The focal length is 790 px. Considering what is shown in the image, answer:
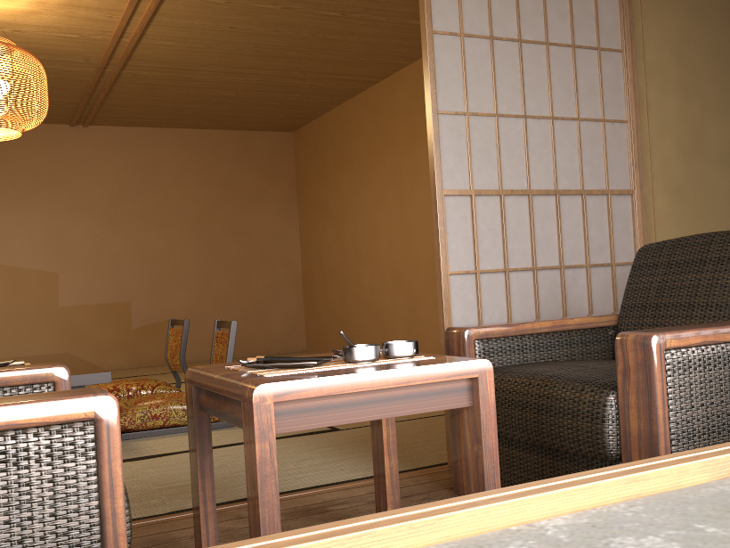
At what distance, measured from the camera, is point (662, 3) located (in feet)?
11.4

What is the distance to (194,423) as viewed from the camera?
1.87m

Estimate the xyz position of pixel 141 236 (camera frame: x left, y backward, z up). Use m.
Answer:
(2.32, -8.22, 0.39)

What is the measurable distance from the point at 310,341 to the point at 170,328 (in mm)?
3498

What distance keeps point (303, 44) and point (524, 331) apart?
157 inches

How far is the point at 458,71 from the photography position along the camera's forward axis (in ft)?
13.0

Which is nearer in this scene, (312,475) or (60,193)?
(312,475)

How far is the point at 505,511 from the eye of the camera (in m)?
0.93

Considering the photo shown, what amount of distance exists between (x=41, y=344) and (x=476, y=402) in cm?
698

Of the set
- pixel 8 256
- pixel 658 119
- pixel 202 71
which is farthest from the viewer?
pixel 8 256

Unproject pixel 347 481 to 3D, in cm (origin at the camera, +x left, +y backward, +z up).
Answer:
(6, -273, -72)

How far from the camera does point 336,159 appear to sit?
7.97 meters

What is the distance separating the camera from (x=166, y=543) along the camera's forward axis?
2.16m

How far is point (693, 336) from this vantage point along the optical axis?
1780mm

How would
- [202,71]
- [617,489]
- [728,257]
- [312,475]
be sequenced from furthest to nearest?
1. [202,71]
2. [312,475]
3. [728,257]
4. [617,489]

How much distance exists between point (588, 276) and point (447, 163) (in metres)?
1.02

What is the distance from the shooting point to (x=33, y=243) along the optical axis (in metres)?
7.76

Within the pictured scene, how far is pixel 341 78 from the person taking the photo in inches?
271

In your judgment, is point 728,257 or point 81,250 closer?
point 728,257

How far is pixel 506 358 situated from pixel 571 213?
79.4 inches

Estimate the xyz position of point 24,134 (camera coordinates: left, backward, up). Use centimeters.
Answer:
(335, -777, 137)

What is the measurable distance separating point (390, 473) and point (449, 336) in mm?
545

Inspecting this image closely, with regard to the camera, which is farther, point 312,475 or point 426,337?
point 426,337
